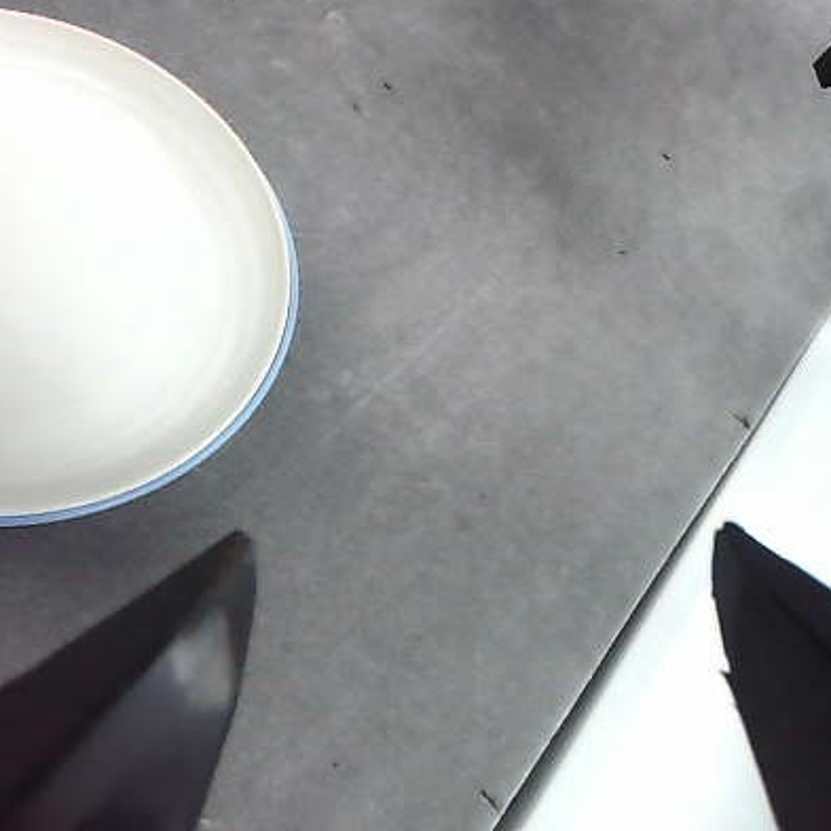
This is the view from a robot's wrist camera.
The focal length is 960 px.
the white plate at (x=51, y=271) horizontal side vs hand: left
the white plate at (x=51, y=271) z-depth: 36 cm
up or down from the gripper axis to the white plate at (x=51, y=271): down
